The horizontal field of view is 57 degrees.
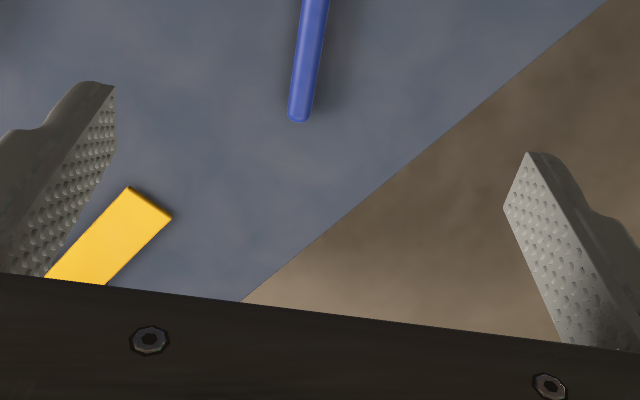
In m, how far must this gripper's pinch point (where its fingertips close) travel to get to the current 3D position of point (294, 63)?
0.170

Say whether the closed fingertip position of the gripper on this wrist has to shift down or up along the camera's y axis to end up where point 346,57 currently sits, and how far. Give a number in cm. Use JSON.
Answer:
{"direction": "up", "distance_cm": 6.6}

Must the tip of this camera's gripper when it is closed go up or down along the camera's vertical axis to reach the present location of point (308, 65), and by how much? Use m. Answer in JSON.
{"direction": "up", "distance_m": 0.058}

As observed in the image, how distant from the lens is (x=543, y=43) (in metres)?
0.326

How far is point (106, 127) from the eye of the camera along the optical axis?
150mm

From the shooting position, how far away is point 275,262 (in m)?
0.414

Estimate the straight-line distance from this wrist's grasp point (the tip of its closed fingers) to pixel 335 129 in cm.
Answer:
19.4

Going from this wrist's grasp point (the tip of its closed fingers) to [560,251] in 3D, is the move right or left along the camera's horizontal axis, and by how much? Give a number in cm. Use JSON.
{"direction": "right", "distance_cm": 5.5}

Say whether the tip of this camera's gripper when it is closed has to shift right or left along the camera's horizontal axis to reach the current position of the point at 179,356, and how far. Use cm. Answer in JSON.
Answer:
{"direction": "left", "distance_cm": 1.7}

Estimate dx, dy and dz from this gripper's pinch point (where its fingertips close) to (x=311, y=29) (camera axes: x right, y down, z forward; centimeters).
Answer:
(-0.5, -7.4, 14.3)

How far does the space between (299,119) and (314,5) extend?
6.5cm

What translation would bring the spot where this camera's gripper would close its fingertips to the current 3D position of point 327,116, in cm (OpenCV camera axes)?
(0.4, -3.6, 18.7)

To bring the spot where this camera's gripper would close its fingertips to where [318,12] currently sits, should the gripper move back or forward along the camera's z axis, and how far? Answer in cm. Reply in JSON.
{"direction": "forward", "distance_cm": 13.8}

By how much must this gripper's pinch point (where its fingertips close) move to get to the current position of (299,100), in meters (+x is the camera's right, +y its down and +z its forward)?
(-0.012, -0.041, 0.166)

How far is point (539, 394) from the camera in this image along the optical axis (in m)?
0.074

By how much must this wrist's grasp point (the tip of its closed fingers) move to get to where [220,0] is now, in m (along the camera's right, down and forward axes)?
(-0.053, -0.091, 0.149)

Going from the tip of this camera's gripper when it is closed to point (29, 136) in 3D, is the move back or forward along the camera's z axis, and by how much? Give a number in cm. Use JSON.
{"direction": "back", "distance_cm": 3.9}

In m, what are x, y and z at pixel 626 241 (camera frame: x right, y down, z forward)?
(0.068, 0.009, 0.132)
